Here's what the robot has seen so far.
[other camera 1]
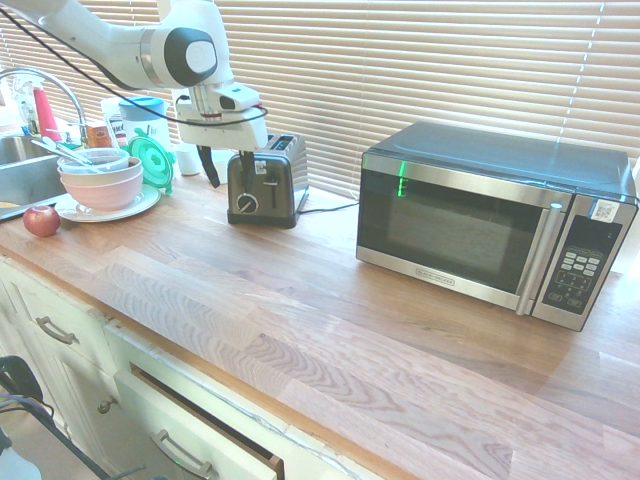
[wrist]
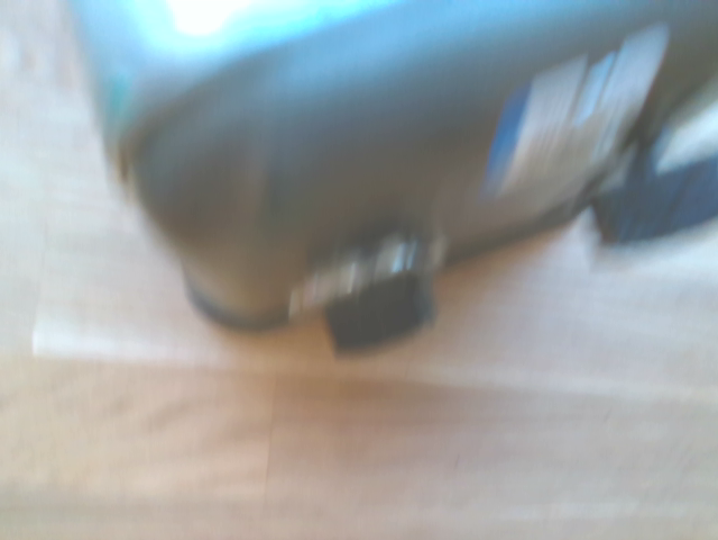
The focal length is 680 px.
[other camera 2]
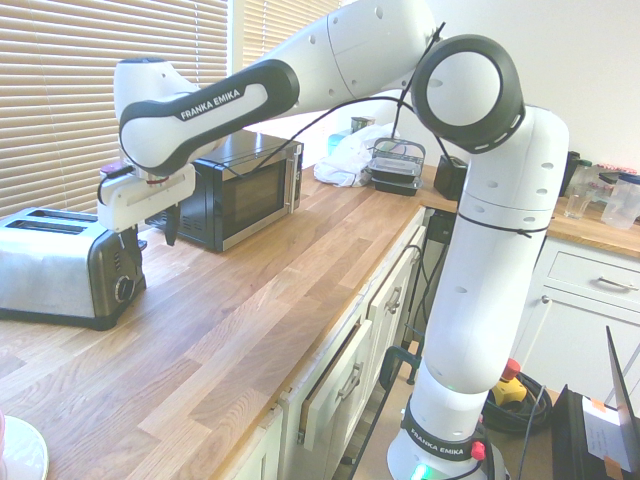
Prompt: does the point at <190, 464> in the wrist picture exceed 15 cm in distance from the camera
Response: yes

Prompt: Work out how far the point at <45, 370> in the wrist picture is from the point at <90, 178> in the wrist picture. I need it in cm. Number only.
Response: 8.6

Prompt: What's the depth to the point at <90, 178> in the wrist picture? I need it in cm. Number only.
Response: 30.6

